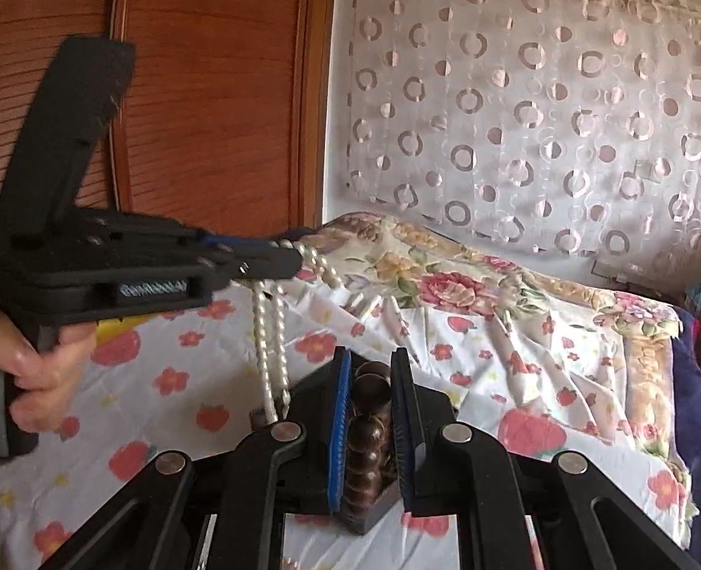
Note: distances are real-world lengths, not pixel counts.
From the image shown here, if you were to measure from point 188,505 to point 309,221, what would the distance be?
5.774 feet

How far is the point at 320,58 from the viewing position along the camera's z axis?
1938 mm

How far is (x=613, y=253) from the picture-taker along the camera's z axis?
1634 millimetres

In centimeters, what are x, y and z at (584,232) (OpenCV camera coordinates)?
(123.5, -26.8, 169.5)

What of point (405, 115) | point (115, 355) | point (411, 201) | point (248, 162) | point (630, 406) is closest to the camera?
point (115, 355)

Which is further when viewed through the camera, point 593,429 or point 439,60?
point 439,60

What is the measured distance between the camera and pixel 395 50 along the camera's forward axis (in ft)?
5.948

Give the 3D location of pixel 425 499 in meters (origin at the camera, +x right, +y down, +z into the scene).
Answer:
(0.015, 0.044, 0.067)

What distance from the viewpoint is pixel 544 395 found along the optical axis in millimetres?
724

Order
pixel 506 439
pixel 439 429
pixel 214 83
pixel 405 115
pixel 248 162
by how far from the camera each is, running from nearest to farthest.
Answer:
1. pixel 439 429
2. pixel 506 439
3. pixel 214 83
4. pixel 248 162
5. pixel 405 115

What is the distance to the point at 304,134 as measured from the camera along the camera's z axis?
1.313 m

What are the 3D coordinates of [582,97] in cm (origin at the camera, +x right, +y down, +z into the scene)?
(113.4, -91.8, 141.9)

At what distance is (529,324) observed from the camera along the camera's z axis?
94.6 centimetres

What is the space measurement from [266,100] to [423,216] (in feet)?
4.242

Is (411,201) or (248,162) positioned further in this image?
(411,201)

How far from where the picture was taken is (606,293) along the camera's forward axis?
43.06 inches

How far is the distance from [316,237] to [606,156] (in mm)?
1475

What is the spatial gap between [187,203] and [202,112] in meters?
0.264

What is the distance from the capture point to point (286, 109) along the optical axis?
3.957 feet

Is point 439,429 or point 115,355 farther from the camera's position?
point 115,355

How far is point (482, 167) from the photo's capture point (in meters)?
1.859

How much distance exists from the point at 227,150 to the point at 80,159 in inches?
41.63

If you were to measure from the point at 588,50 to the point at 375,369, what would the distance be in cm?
200.9
